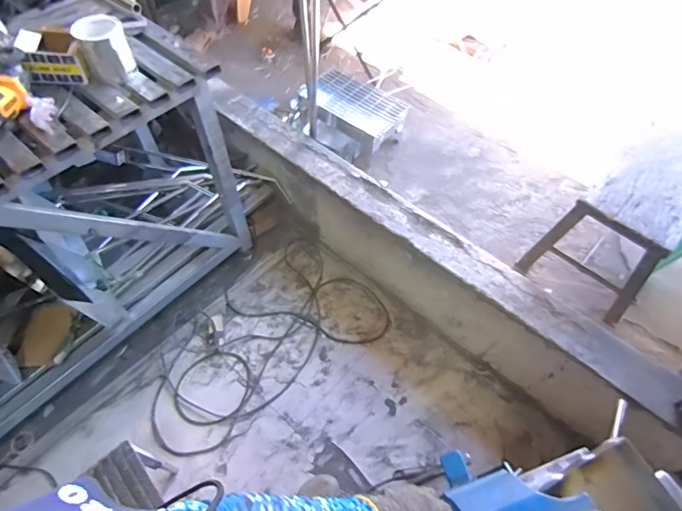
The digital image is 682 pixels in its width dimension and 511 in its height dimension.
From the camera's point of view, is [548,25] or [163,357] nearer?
[163,357]

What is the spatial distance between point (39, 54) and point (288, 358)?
3.608ft

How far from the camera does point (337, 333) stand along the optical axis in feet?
5.294

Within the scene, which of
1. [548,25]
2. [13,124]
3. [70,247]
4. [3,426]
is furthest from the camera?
[548,25]

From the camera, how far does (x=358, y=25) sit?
205.0 centimetres

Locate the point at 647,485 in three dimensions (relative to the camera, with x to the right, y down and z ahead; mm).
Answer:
(591, 445, 826)

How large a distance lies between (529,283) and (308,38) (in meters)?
1.046

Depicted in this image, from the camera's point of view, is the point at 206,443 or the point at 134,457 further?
the point at 206,443

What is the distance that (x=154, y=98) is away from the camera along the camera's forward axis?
103.8cm

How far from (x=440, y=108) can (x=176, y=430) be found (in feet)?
5.463

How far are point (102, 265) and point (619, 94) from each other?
2333 millimetres

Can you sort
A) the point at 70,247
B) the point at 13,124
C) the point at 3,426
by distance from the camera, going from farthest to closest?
the point at 70,247, the point at 3,426, the point at 13,124

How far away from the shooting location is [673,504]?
31.29 inches

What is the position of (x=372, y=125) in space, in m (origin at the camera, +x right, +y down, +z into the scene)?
(0.122, -0.494, 1.653)

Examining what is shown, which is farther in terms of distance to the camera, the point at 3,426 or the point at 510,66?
the point at 510,66

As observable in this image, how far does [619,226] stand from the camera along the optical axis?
3.573 ft

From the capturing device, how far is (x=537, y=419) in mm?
1438

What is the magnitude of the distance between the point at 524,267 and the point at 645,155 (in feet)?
1.542

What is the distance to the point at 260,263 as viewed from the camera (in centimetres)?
179.0

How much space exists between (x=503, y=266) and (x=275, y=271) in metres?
0.882

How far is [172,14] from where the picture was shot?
217.9 cm

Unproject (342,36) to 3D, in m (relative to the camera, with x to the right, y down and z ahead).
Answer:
(0.010, -1.031, 2.052)

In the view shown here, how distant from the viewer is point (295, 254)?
5.873 feet
